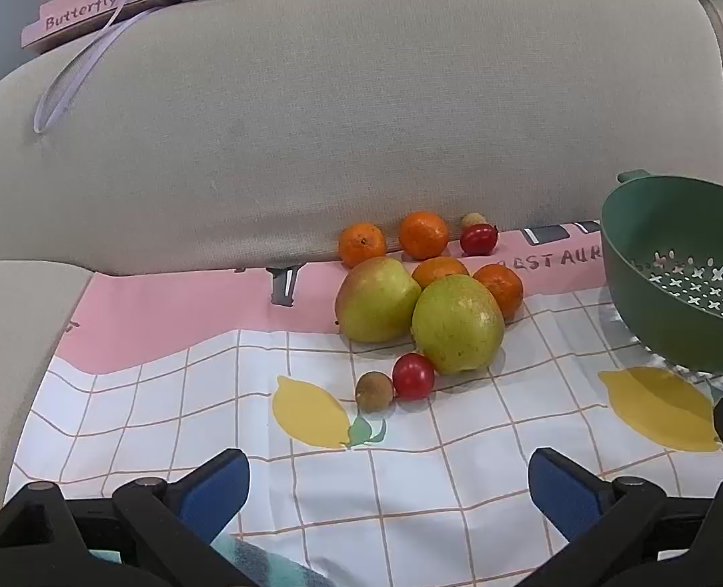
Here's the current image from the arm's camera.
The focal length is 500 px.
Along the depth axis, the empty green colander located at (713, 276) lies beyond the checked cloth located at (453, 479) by 4 in.
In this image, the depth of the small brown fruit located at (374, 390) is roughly 13 in.
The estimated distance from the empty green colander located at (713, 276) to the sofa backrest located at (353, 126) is 15 in.
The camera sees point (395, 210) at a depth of 19 in.
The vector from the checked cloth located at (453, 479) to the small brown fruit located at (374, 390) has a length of 3 in.
